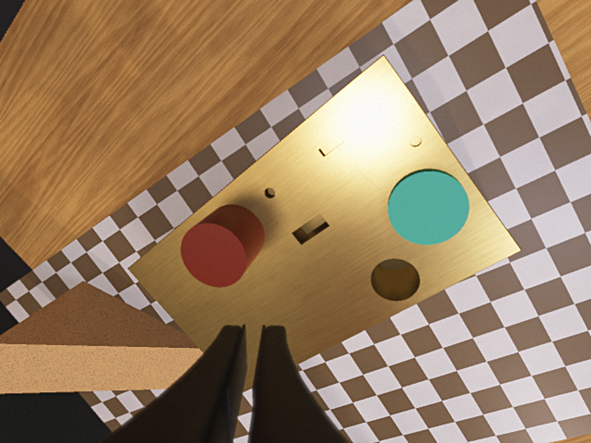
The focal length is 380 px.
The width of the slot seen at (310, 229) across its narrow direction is 0.9 centimeters.
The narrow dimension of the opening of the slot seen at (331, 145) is 0.5 centimeters.
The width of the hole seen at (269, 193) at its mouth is 0.6 centimeters.
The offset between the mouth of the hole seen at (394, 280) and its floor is 3.9 centimeters.
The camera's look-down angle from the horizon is 66°.
